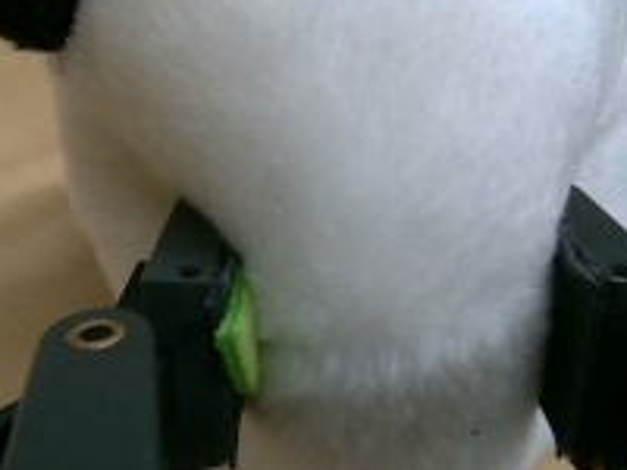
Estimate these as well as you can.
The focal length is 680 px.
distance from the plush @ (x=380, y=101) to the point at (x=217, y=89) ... 0.7 in
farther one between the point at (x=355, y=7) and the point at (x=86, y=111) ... The point at (x=86, y=111)
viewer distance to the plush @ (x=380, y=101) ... 3.0 in
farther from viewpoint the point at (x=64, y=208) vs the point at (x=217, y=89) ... The point at (x=64, y=208)
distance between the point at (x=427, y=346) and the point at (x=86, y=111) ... 2.2 in
